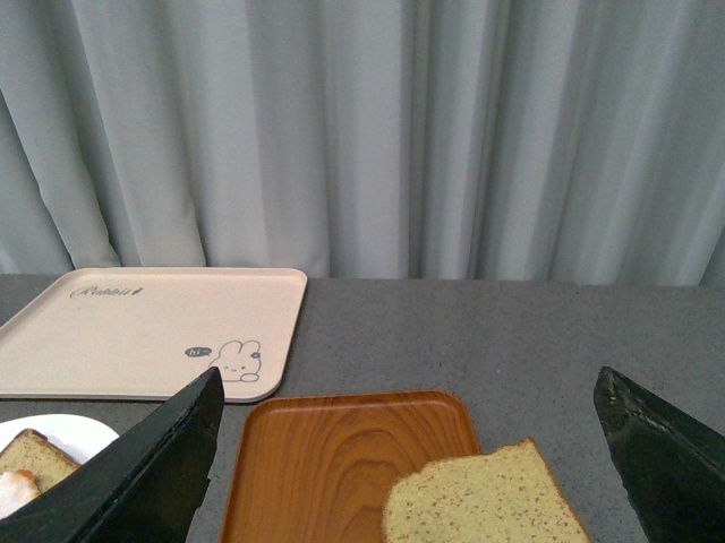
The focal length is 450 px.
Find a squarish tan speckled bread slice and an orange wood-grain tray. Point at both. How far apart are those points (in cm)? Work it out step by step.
Squarish tan speckled bread slice: at (483, 498), depth ≈ 34.6 cm
Orange wood-grain tray: at (327, 464), depth ≈ 40.2 cm
Offset across the image ≈ 12.4 cm
Depth offset = 40.2 - 34.6 = 5.6 cm
Straight-line distance = sqrt(offset across the image^2 + depth offset^2) = sqrt(12.4^2 + 5.6^2) = 13.6 cm
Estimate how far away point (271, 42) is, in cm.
52.3
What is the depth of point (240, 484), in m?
0.384
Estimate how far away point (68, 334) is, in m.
0.569
